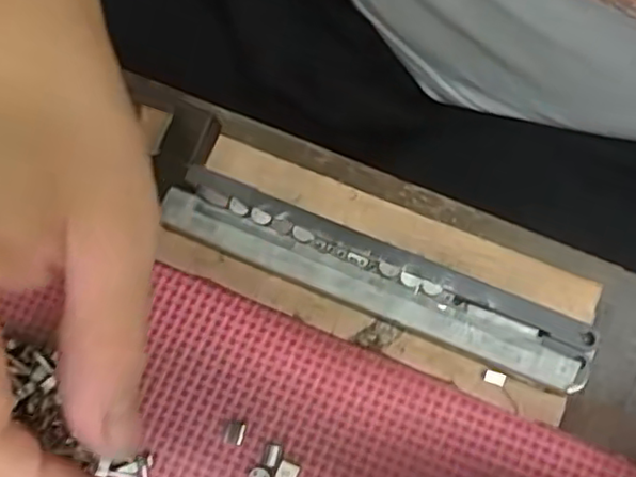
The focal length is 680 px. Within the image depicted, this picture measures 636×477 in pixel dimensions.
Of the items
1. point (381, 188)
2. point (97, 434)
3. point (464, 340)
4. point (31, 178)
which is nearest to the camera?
point (31, 178)

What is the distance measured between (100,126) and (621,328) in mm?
170

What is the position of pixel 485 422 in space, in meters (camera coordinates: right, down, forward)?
(0.052, 0.057, 0.207)

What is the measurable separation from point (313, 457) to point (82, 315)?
8.8 centimetres

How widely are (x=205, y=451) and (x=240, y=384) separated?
2.3 cm

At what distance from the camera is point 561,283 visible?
224 millimetres

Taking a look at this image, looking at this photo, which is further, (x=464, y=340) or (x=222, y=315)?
(x=222, y=315)

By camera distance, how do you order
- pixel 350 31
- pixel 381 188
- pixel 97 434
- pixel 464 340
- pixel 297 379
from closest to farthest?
pixel 97 434, pixel 464 340, pixel 297 379, pixel 381 188, pixel 350 31

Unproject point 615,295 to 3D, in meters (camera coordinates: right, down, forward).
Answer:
(0.100, 0.019, 0.221)

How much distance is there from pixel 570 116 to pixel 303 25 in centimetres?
14.3

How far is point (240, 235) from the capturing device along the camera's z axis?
211 millimetres

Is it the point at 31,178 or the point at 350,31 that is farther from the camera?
the point at 350,31

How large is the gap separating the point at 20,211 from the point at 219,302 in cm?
9.2

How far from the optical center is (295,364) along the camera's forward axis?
21.8 centimetres

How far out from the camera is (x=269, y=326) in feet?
0.73

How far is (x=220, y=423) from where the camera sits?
0.22 metres

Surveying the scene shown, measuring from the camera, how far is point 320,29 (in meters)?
0.36

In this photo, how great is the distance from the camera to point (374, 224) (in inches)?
9.38

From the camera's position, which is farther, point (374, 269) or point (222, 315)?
point (222, 315)

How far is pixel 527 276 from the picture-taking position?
0.23 metres

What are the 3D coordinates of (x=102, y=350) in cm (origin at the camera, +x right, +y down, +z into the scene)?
(-5.0, 2.7, 16.4)

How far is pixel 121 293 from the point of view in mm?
164

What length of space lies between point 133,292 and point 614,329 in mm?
153
